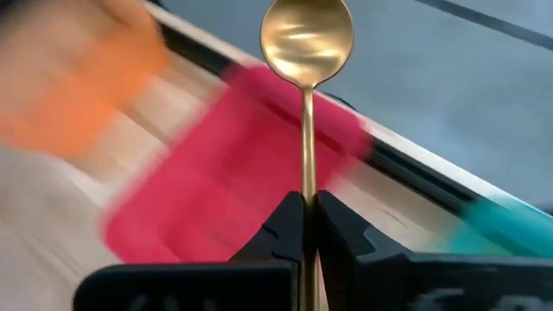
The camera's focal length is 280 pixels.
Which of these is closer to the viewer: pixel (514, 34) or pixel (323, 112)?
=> pixel (323, 112)
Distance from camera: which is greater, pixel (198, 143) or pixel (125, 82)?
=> pixel (125, 82)
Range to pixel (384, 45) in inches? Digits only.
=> 43.4
